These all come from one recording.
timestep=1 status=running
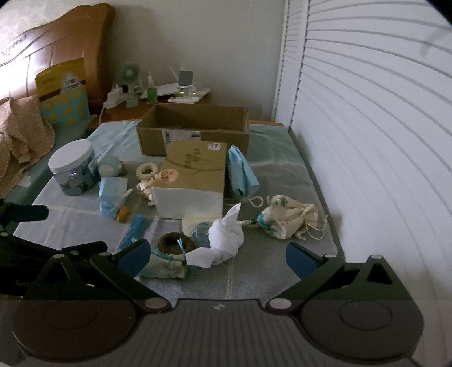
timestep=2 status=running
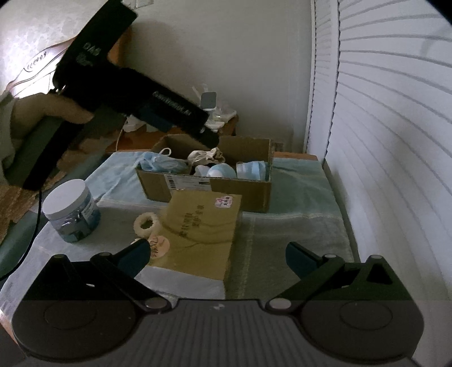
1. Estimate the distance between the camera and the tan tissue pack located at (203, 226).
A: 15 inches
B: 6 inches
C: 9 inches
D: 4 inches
C: 9 inches
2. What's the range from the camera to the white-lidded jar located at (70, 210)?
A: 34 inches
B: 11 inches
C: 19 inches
B: 11 inches
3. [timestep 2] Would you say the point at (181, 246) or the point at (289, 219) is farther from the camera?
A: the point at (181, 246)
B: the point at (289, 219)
B: the point at (289, 219)
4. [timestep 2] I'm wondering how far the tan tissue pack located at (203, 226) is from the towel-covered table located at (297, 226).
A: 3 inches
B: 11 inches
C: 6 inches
C: 6 inches
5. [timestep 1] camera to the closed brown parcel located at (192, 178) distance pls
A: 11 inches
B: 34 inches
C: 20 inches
A: 11 inches
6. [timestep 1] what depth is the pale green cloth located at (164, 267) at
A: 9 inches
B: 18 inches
A: 9 inches
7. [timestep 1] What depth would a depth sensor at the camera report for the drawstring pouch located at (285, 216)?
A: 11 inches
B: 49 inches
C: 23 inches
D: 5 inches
A: 11 inches
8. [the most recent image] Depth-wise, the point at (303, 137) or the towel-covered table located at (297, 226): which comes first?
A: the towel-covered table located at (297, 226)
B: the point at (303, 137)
A: the towel-covered table located at (297, 226)
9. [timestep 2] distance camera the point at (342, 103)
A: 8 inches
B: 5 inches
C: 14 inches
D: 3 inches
C: 14 inches
